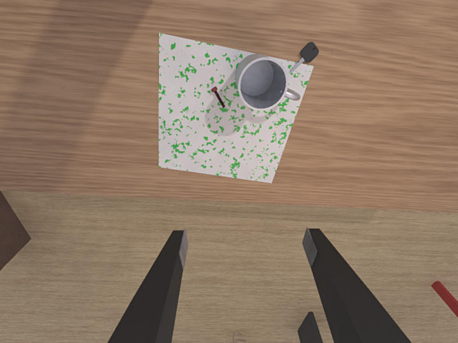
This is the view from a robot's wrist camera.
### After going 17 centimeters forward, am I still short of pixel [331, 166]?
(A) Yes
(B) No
(A) Yes

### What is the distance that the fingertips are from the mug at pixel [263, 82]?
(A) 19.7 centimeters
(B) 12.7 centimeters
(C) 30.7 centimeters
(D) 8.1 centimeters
(C) 30.7 centimeters

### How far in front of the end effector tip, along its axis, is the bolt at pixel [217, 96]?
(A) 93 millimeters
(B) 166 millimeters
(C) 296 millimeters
(C) 296 millimeters

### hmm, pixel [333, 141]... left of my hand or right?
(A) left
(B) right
(B) right

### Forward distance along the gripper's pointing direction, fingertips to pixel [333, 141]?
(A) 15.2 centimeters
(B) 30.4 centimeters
(B) 30.4 centimeters

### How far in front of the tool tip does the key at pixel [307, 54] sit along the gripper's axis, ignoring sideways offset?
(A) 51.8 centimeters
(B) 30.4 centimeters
(B) 30.4 centimeters

